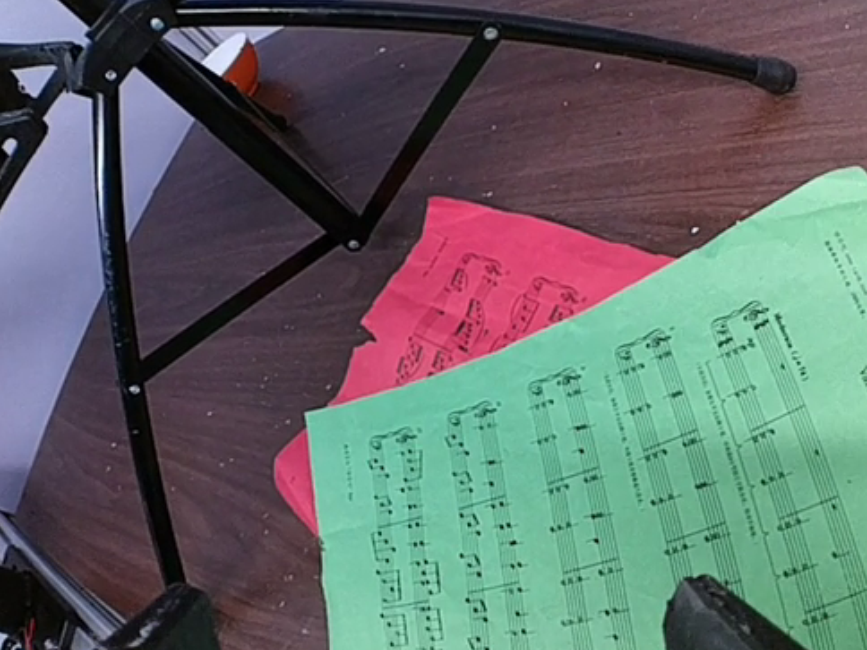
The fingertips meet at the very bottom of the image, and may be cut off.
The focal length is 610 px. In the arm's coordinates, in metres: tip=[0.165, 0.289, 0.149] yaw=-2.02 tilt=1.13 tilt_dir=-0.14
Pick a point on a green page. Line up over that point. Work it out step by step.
Green page: pixel (763, 421)
Spot straight below the gripper: (650, 637)
Offset right in the picture: about 0.056 m
Offset up in the picture: about 0.070 m
Picture right, in the arm's axes = (cos(yaw), sin(yaw)) = (cos(-2.02), sin(-2.02)) = (-0.434, -0.901)
Picture up, in the arm's axes = (-sin(yaw), cos(yaw)) = (0.901, -0.434)
Move = offset right * picture right + offset up * picture up = 0.056 * (-0.434, -0.901) + 0.070 * (0.901, -0.434) = (0.039, -0.081) m
New position = tip + move = (0.165, 0.289) + (0.039, -0.081) = (0.204, 0.208) m
Distance to move = sqrt(0.039^2 + (-0.081)^2) = 0.090 m
Lined up already (within 0.02 m)? 0.090 >= 0.02, so no
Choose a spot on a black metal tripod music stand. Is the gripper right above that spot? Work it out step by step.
Black metal tripod music stand: pixel (126, 33)
Spot straight below the gripper: (650, 637)
Offset right in the picture: about -0.117 m
Offset up in the picture: about 0.221 m
Picture right, in the arm's axes = (cos(yaw), sin(yaw)) = (cos(-2.02), sin(-2.02)) = (-0.434, -0.901)
Picture up, in the arm's axes = (-sin(yaw), cos(yaw)) = (0.901, -0.434)
Move = offset right * picture right + offset up * picture up = -0.117 * (-0.434, -0.901) + 0.221 * (0.901, -0.434) = (0.250, 0.010) m
New position = tip + move = (0.165, 0.289) + (0.250, 0.010) = (0.415, 0.299) m
Distance to move = sqrt(0.250^2 + 0.010^2) = 0.250 m
Lined up (within 0.02 m)? 0.250 >= 0.02, so no
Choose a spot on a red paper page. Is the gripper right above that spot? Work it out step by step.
Red paper page: pixel (488, 274)
Spot straight below the gripper: (650, 637)
Offset right in the picture: about -0.053 m
Offset up in the picture: about 0.184 m
Picture right, in the arm's axes = (cos(yaw), sin(yaw)) = (cos(-2.02), sin(-2.02)) = (-0.434, -0.901)
Picture up, in the arm's axes = (-sin(yaw), cos(yaw)) = (0.901, -0.434)
Move = offset right * picture right + offset up * picture up = -0.053 * (-0.434, -0.901) + 0.184 * (0.901, -0.434) = (0.189, -0.032) m
New position = tip + move = (0.165, 0.289) + (0.189, -0.032) = (0.354, 0.257) m
Distance to move = sqrt(0.189^2 + (-0.032)^2) = 0.192 m
Lined up (within 0.02 m)? 0.192 >= 0.02, so no
